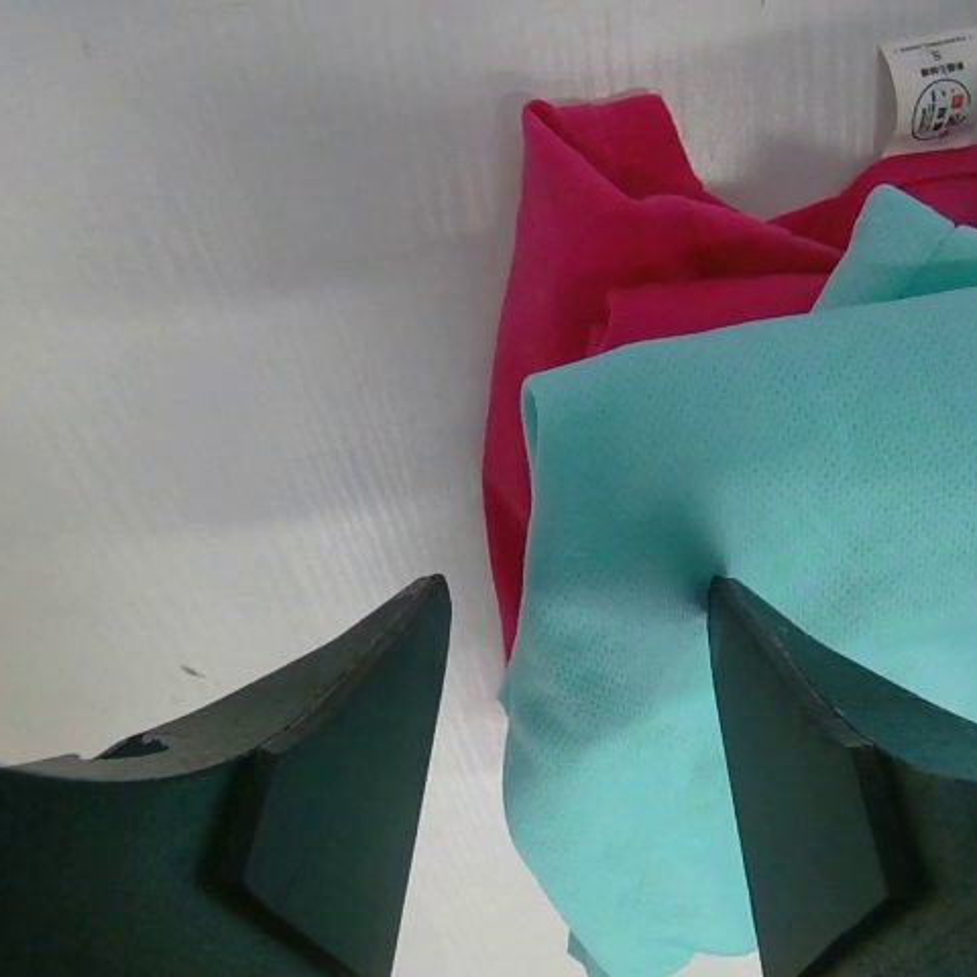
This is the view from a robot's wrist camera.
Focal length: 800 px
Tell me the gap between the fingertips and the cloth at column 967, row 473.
7.3 centimetres

